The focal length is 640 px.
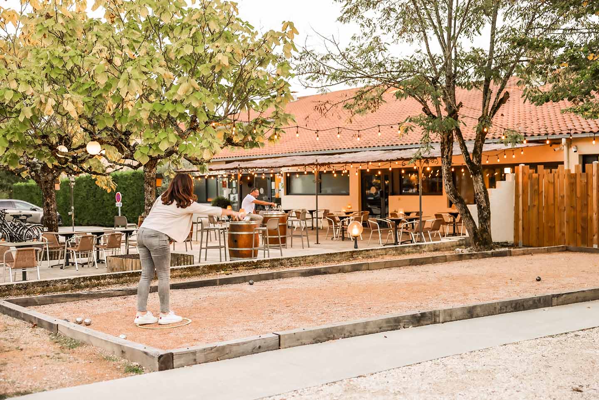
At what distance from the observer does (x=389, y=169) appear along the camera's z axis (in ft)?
67.9

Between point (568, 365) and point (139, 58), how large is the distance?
257 inches

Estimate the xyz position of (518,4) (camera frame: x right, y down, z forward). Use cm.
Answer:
(473, -422, 1375)

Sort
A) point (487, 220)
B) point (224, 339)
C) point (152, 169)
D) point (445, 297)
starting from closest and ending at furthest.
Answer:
point (224, 339), point (445, 297), point (152, 169), point (487, 220)

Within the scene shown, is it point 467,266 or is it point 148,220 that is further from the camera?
point 467,266

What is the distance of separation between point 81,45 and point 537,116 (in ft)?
46.5

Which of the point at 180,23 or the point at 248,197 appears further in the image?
the point at 248,197

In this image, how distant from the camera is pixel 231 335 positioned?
21.1 ft

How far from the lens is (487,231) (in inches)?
580

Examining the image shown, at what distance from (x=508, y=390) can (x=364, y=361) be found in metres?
1.25

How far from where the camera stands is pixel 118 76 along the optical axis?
888 centimetres

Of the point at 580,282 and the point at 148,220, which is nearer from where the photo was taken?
the point at 148,220

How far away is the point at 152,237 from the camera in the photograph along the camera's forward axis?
6.75 m

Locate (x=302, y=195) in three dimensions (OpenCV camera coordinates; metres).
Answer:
(0.11, -0.16, 24.77)

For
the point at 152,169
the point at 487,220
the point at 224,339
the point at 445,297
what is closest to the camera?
the point at 224,339

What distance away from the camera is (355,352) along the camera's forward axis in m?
5.79

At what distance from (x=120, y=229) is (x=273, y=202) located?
12.9 m

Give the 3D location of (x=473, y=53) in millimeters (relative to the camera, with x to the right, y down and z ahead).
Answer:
(3738, -3161, 13703)

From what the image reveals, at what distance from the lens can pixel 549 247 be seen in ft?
48.5

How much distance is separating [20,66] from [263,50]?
13.3ft

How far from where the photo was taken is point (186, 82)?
8.41m

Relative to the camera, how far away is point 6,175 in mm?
36781

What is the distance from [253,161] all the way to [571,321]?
15544 mm
